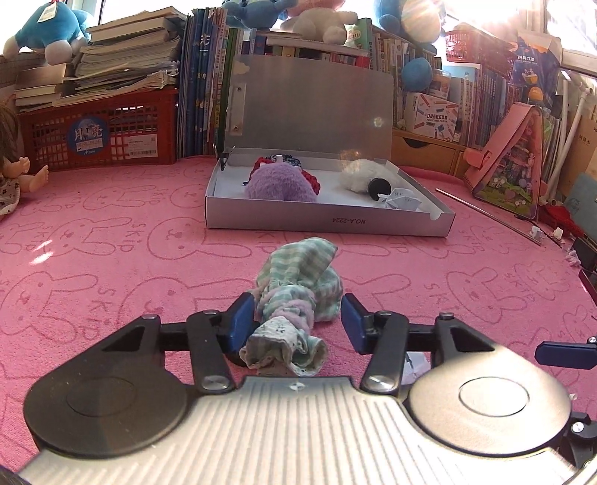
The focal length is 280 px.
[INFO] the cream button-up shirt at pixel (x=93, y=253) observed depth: no cream button-up shirt visible
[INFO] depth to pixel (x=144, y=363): 6.1 centimetres
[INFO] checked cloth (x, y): (x=298, y=294)
